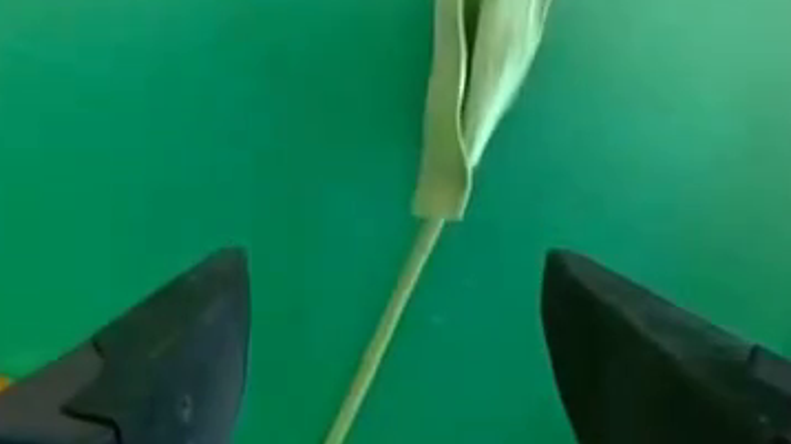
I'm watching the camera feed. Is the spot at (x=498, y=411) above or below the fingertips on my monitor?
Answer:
below
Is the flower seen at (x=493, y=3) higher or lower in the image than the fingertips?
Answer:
higher
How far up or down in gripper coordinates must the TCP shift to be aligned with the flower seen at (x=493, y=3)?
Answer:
up: 1.2 in
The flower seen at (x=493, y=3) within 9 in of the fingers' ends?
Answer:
yes
